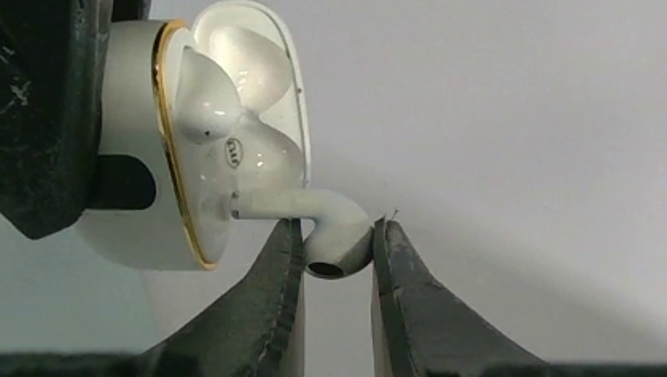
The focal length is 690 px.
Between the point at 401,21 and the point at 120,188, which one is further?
the point at 401,21

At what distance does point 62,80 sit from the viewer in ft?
0.368

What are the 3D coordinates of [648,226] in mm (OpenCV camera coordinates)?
(266, 32, 575)

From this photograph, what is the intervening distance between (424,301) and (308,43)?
536 mm

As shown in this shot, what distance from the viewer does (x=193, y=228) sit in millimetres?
139

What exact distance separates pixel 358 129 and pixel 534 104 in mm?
153

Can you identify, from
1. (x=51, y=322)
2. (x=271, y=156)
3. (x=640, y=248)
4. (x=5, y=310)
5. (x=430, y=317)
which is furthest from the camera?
(x=640, y=248)

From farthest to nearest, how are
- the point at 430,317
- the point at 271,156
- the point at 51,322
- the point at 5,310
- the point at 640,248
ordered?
the point at 640,248, the point at 51,322, the point at 5,310, the point at 271,156, the point at 430,317

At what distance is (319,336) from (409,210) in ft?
0.481

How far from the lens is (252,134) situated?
14.3cm

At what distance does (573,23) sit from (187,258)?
1.663 ft

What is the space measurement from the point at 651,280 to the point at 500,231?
0.435 ft

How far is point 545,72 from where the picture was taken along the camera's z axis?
576 millimetres

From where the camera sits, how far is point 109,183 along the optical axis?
0.132m

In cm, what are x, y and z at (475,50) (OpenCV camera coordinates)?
(12.2, -12.0, 58.4)

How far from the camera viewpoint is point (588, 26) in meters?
0.564

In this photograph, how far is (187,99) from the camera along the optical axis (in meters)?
0.126

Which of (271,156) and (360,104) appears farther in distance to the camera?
(360,104)

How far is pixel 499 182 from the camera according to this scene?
1.951 ft

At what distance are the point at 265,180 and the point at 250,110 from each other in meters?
0.016

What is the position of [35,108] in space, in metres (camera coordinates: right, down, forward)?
(-0.050, -0.014, 0.116)

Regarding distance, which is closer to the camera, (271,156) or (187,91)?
(187,91)

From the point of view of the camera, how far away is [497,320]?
610 millimetres
